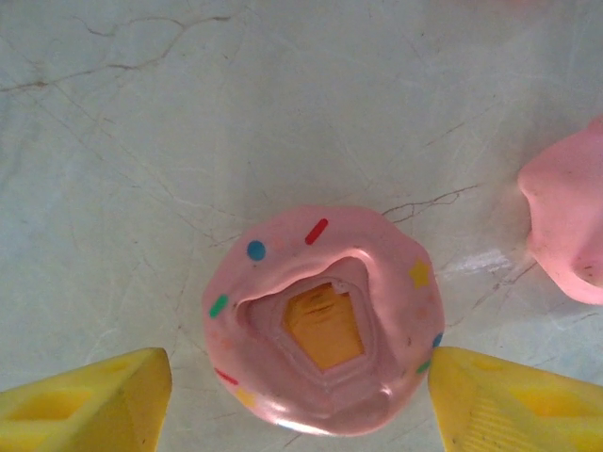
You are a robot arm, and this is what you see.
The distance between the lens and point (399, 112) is 4in.
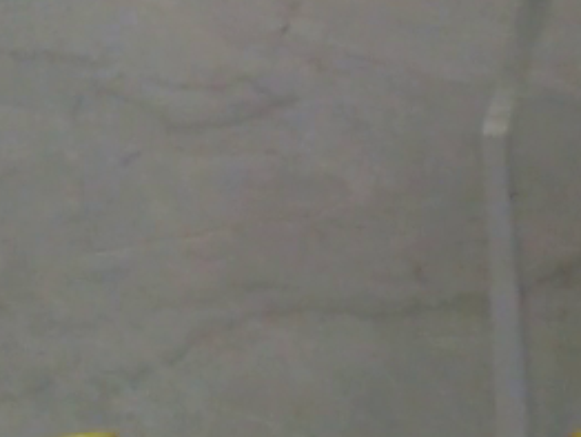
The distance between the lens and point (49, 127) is 16in.
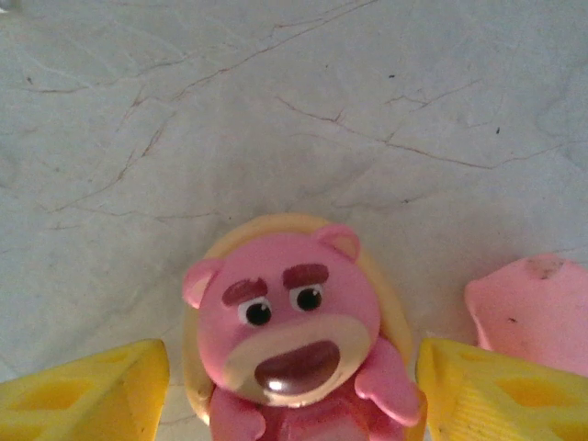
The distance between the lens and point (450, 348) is 3in.
